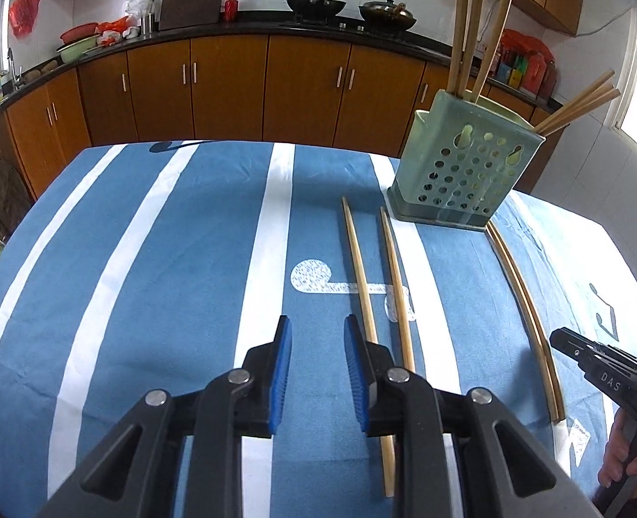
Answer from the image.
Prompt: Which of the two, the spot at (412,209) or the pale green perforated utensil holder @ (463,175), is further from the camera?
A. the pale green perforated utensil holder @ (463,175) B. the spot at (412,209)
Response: B

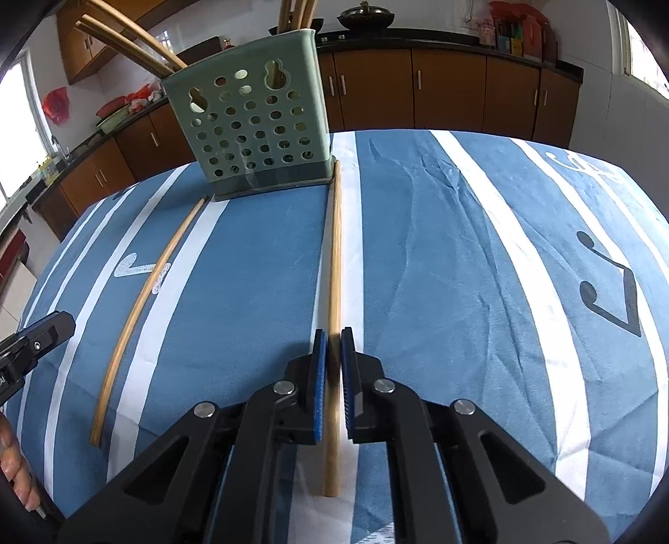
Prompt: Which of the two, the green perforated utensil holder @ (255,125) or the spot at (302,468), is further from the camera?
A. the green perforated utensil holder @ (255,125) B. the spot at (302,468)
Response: A

